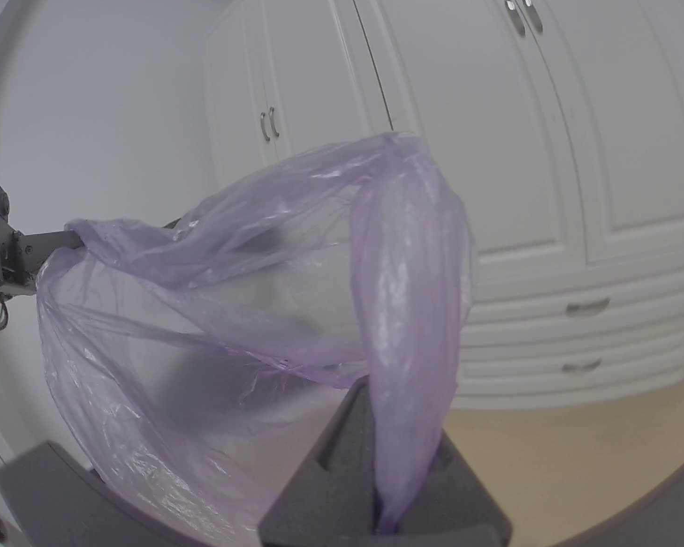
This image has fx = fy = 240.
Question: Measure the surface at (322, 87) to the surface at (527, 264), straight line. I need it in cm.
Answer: 73.2 cm

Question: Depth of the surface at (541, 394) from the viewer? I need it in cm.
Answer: 52.5 cm

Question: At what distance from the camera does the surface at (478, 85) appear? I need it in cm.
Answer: 39.5 cm

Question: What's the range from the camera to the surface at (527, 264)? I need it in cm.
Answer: 46.3 cm

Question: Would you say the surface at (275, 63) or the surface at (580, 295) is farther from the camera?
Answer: The surface at (275, 63)

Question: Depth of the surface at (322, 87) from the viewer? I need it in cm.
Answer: 59.5 cm

